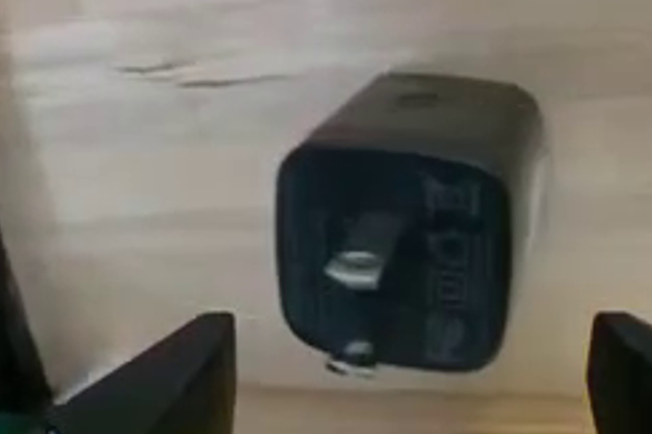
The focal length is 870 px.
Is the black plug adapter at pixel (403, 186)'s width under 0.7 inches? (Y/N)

N

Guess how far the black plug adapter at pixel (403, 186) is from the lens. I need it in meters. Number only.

0.113

